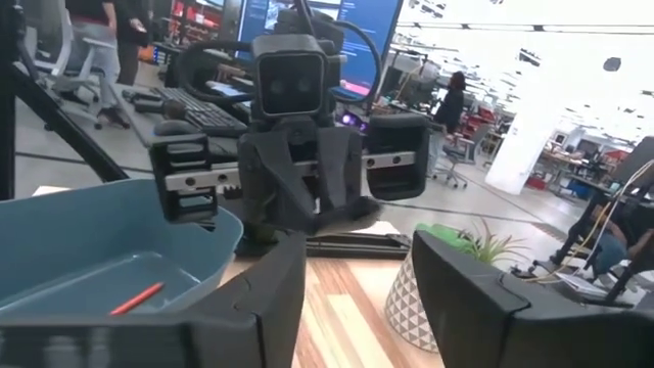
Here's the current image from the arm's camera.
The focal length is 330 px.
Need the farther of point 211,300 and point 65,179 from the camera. Point 65,179
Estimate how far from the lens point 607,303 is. 286 centimetres
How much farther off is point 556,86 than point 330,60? 456 centimetres
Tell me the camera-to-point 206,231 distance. 46 centimetres
